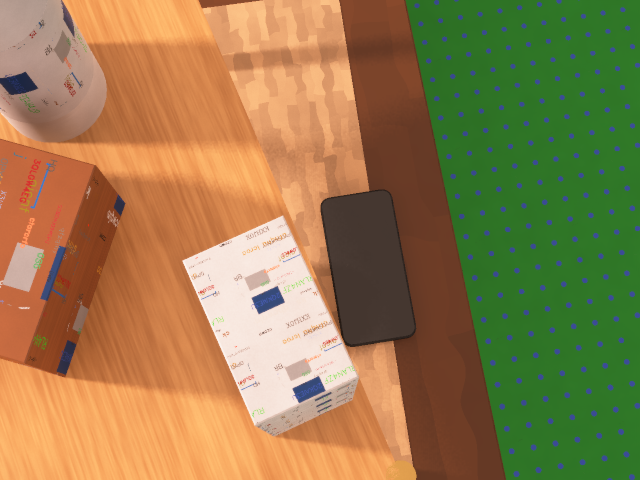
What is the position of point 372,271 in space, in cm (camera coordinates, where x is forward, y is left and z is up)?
(99.4, -5.4, -3.2)

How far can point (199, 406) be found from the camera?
653 millimetres

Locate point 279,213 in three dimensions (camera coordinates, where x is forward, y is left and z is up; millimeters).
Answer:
(683, 28, 19)

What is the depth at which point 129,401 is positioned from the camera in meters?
0.654

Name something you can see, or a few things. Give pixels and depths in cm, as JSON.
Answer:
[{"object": "box", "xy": [273, 327], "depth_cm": 49.6}]

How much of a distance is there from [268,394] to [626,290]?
133.1cm

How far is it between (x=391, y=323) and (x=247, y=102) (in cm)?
28.3

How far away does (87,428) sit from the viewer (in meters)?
0.650

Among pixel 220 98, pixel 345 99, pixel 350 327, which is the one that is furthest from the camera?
pixel 345 99

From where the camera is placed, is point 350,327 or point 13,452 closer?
point 13,452

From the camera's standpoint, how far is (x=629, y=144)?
5.765 ft

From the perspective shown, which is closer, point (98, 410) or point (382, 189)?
point (98, 410)

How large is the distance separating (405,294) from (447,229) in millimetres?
84

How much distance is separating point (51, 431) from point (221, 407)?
0.114 meters

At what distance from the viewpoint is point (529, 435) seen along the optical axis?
164.2 centimetres

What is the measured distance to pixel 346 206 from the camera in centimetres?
101.0

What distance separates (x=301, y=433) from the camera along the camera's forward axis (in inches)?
25.51

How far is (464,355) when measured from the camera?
98.3cm
